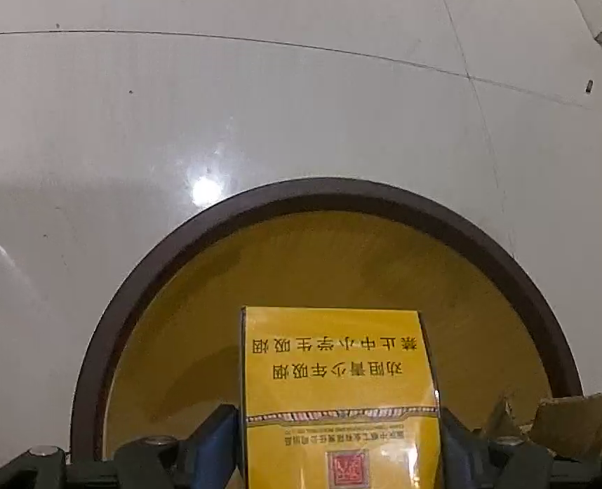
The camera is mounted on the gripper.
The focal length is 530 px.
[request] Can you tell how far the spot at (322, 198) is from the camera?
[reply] About 246 millimeters from the camera.
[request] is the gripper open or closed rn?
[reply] It's closed on an object held between its fingers.
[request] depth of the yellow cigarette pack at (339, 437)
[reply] 120 millimeters from the camera.
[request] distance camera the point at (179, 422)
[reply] 427 millimeters.
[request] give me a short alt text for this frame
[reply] A gripper holds a yellow pack with Chinese text over a round, dark-rimmed surface on a pale glossy floor.
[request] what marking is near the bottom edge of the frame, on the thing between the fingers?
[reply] a red square seal-like mark
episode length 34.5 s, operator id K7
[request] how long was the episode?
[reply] 34.5 s
